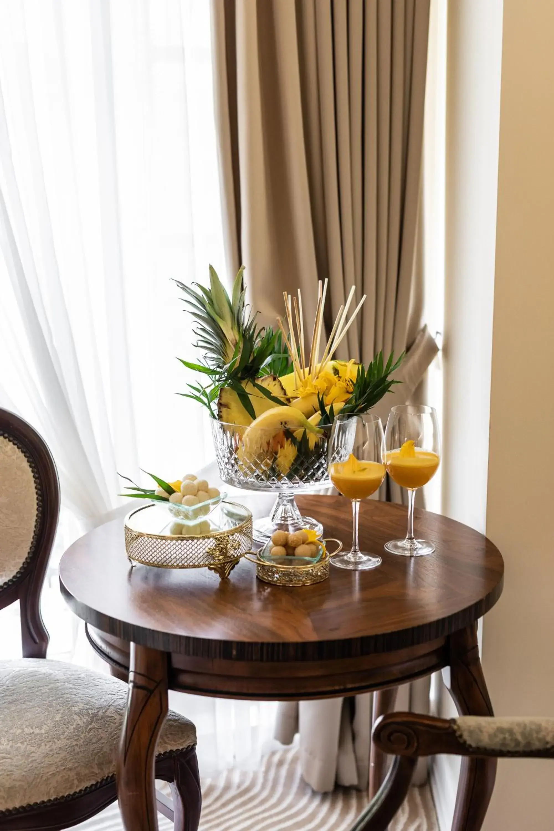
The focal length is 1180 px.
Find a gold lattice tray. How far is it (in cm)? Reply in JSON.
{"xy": [189, 543], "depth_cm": 152.0}
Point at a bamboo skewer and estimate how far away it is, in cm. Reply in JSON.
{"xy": [315, 332], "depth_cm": 174.0}
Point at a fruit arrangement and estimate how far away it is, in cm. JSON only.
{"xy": [277, 377], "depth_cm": 165.5}
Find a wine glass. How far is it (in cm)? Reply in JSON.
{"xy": [357, 474], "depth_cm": 154.9}
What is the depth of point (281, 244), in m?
2.087
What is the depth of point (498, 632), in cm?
183.9
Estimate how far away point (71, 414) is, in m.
2.022
